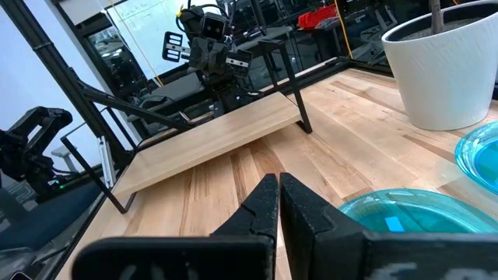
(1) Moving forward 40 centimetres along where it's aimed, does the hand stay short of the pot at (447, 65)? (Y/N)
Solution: N
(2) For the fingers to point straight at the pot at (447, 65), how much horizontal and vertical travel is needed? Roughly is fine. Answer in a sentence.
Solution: Go 22 centimetres right and 3 centimetres up.
